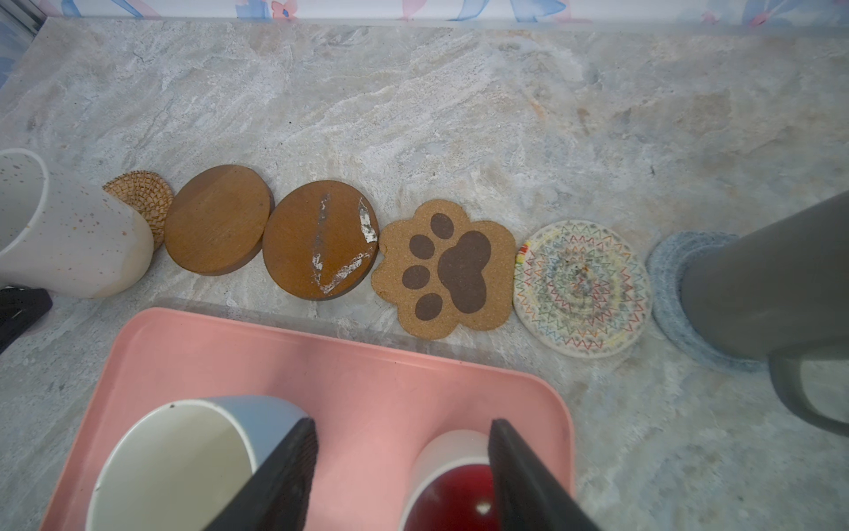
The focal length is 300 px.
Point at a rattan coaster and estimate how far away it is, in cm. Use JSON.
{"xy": [139, 189], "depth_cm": 32.4}
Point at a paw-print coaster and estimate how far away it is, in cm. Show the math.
Location: (443, 275)
Edges: (439, 338), (447, 201)
Size in pixels = √((447 - 439)² + (338 - 201)²) = 137 px
True size ≈ 12.0 cm
Distance = focal length · true size / size in pixels = 300 · 12.0 / 137 = 26.3 cm
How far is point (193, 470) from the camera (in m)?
0.186
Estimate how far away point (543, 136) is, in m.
0.298
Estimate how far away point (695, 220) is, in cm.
25.7
